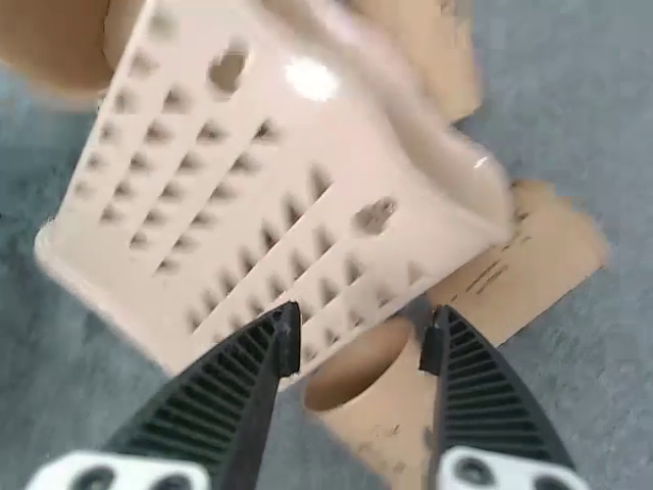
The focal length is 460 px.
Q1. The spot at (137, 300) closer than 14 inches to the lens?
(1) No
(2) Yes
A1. (2)

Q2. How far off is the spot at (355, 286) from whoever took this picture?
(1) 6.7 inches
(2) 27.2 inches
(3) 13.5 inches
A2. (1)

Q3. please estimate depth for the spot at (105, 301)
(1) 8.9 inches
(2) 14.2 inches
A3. (1)

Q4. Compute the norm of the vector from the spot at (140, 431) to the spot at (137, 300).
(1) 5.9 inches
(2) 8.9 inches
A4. (1)

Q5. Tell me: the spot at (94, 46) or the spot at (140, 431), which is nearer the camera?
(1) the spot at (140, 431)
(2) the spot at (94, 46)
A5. (1)

